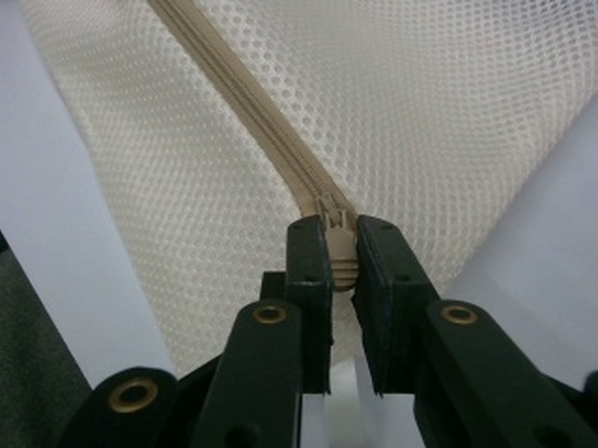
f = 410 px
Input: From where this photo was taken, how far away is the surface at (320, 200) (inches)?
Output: 4.7
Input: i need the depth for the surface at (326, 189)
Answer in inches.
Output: 4.9
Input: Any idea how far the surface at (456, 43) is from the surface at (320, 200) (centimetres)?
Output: 12.7
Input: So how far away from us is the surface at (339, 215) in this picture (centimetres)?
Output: 11.3
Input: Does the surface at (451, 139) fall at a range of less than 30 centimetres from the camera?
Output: Yes.
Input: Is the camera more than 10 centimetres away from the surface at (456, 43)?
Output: Yes.
